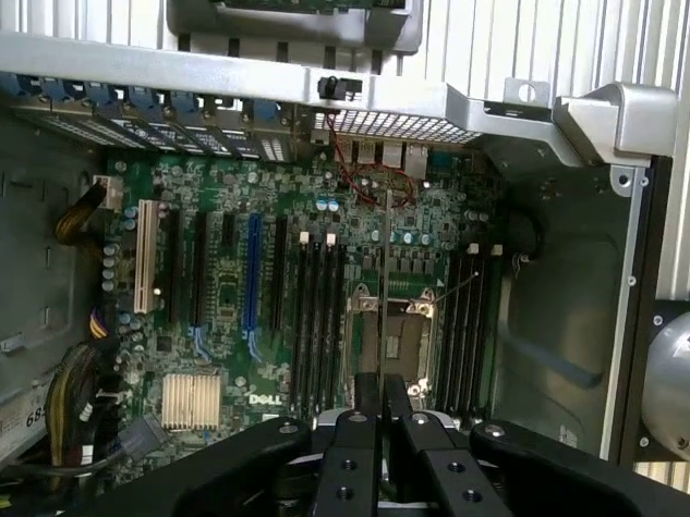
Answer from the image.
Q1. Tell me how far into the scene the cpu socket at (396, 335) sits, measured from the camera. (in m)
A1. Around 0.356 meters.

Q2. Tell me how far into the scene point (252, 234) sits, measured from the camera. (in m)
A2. Around 0.335 meters.

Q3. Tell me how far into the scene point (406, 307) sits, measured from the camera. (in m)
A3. Around 0.355 meters.

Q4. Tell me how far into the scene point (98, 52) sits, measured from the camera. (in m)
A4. Around 0.180 meters.

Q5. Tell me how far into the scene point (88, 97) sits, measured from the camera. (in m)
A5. Around 0.196 meters.

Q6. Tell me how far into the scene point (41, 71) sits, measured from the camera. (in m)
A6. Around 0.179 meters.

